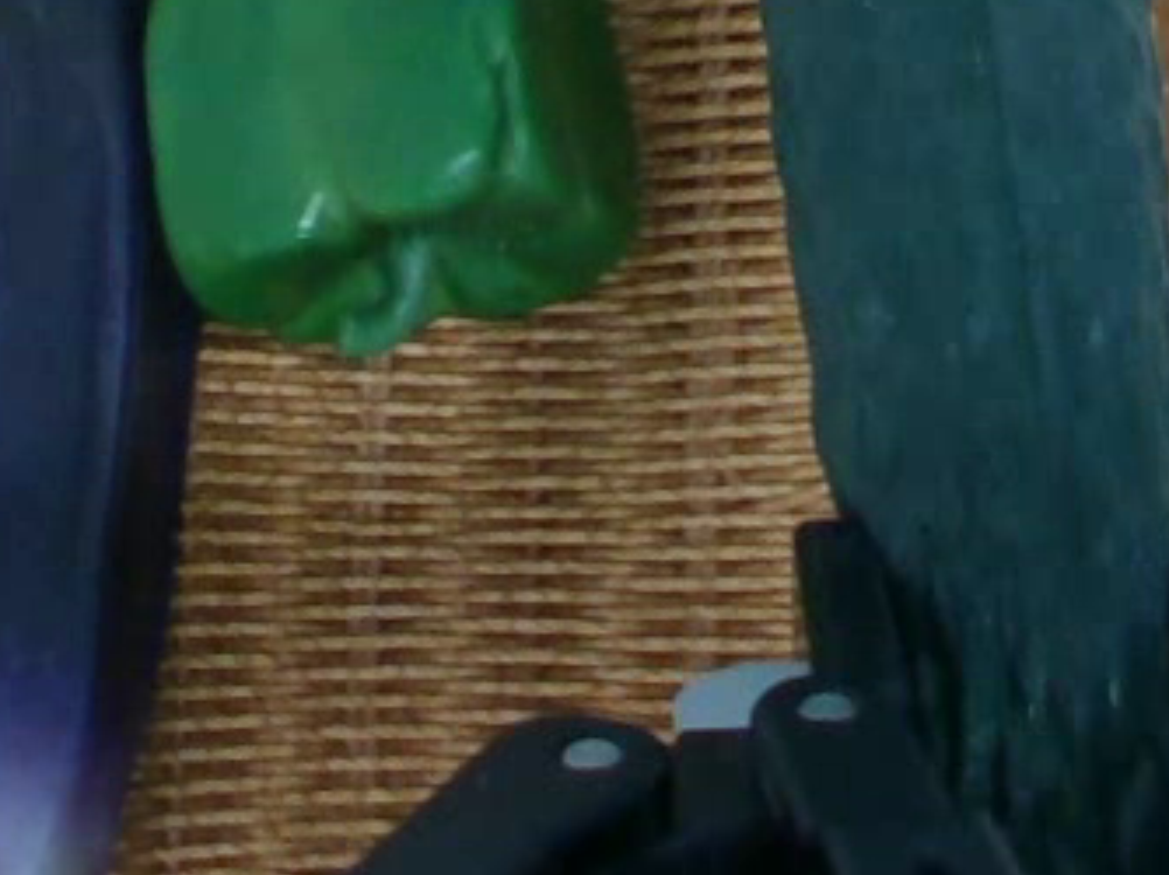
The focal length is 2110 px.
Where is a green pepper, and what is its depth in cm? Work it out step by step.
Pixel: (383, 64)
Edges: (152, 120), (604, 7)
Apparent size = sqrt((604 - 152)^2 + (120 - 7)^2) = 466 px
True size ≈ 7.4 cm
Distance = focal length * true size / apparent size = 2110 * 7.4 / 466 = 33.5 cm
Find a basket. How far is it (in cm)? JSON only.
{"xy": [477, 530], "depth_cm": 35.6}
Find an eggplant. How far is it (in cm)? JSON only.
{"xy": [57, 309], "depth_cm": 34.2}
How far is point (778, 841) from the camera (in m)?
0.143
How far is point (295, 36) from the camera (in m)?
0.329
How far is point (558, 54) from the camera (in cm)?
32.4
